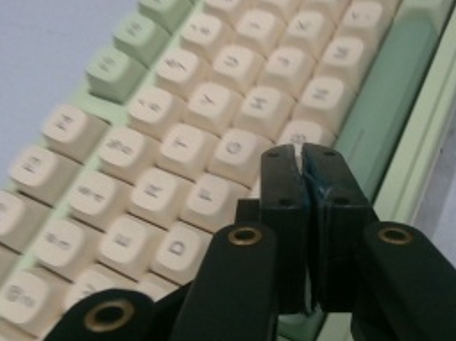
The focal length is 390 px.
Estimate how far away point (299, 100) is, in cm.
13.3
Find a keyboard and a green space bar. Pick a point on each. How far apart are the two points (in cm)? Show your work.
Keyboard: at (233, 72), depth ≈ 14.2 cm
Green space bar: at (371, 134), depth ≈ 12.0 cm
Offset across the image ≈ 5.3 cm
Depth offset = 14.2 - 12.0 = 2.2 cm
Straight-line distance = sqrt(offset across the image^2 + depth offset^2) = sqrt(5.3^2 + 2.2^2) = 5.7 cm
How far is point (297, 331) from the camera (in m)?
0.103
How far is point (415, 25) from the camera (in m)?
0.135
